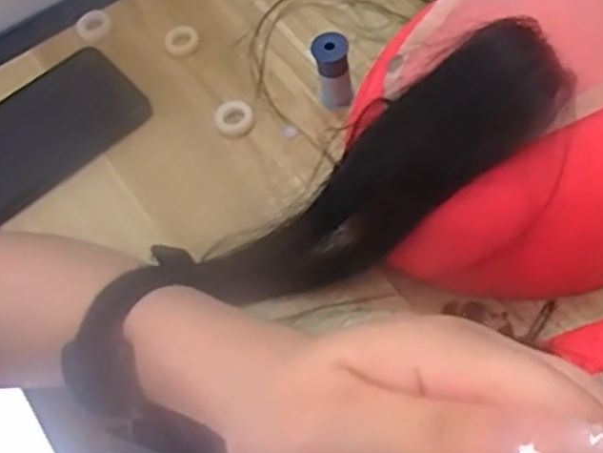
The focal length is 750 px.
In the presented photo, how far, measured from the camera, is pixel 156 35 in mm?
514

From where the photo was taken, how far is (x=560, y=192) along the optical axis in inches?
12.49

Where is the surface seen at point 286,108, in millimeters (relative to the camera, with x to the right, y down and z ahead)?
(-9, -75, 469)

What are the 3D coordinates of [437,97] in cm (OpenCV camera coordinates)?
(6.1, -5.8, 32.8)

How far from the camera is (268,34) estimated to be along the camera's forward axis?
1.661 ft

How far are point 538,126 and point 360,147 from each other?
85 millimetres

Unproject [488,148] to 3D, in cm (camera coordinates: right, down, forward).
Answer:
(8.2, -3.4, 32.0)

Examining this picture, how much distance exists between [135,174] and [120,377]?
205mm

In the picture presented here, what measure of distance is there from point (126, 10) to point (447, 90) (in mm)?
298

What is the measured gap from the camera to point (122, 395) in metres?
0.286

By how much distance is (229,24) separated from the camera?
1.686 ft

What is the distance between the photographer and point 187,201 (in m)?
0.449

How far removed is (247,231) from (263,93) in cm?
10.0

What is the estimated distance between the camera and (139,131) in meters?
0.482

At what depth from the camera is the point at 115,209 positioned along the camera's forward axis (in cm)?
45.7

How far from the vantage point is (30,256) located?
36.0 centimetres

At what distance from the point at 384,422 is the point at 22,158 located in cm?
36.6
